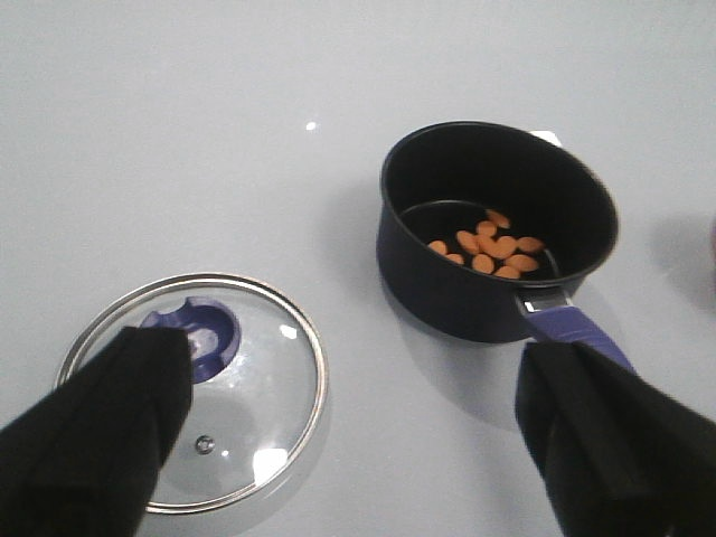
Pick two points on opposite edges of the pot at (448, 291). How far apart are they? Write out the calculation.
True size ≈ 15.0 cm
Edge pixels: (382, 215), (609, 253)
Apparent size = sqrt((609 - 382)^2 + (253 - 215)^2) = 230 px
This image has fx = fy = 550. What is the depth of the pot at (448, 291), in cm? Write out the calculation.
Distance from the camera = focal length * true size / apparent size = 550 * 15.0 / 230 = 35.9 cm
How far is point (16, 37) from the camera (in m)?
0.64
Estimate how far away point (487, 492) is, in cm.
34.0
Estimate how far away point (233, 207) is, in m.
0.49
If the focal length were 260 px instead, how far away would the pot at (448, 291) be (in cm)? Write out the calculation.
Distance from the camera = focal length * true size / apparent size = 260 * 15.0 / 230 = 17.0 cm
